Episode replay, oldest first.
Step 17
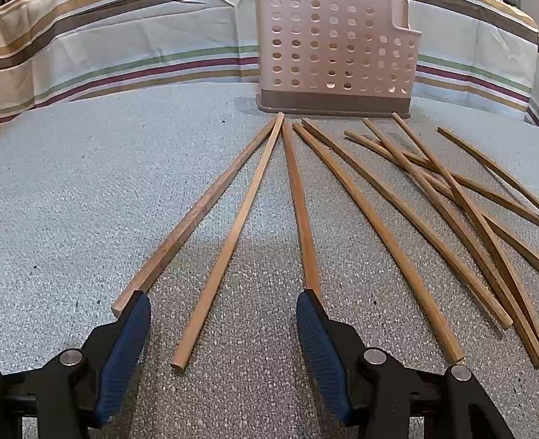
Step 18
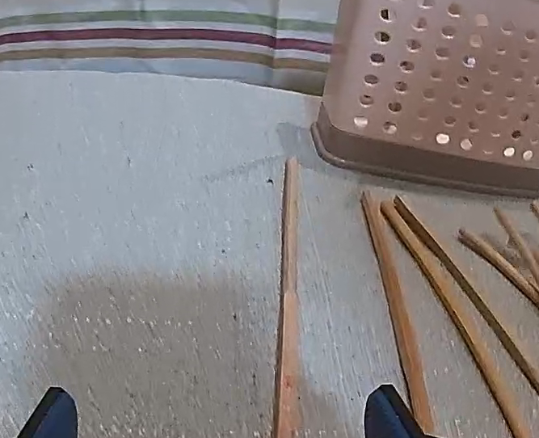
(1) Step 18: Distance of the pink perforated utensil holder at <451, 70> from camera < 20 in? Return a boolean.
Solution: true
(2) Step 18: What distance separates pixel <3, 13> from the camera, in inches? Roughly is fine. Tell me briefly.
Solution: Pixel <3, 13> is at a depth of 18 in.
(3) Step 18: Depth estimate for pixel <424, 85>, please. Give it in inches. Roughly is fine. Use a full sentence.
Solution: The distance from the camera to pixel <424, 85> comes out to 11 in.
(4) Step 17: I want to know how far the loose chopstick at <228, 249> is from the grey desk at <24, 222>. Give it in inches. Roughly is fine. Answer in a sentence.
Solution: The distance of the loose chopstick at <228, 249> from the grey desk at <24, 222> is about 6 in.
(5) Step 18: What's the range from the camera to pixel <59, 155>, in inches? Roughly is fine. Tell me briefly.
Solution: The camera depth at pixel <59, 155> is 11 in.
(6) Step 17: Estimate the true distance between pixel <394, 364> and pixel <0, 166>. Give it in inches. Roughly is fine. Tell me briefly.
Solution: distance from pixel <394, 364> to pixel <0, 166> is roughly 14 in
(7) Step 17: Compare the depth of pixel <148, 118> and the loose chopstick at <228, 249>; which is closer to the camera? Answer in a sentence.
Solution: Measured from the camera, the closer of pixel <148, 118> and the loose chopstick at <228, 249> is the loose chopstick at <228, 249>.
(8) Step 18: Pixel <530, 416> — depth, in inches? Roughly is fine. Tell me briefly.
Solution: The distance from the camera to pixel <530, 416> is 7 in.
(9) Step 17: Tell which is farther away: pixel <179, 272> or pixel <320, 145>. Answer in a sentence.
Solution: Comparing pixel <320, 145> and pixel <179, 272>, the more distant object is pixel <320, 145>.
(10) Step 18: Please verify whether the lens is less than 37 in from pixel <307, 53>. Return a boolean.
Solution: true
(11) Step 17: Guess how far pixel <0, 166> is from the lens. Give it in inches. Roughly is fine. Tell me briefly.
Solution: Pixel <0, 166> appears at a camera distance of 9 in.
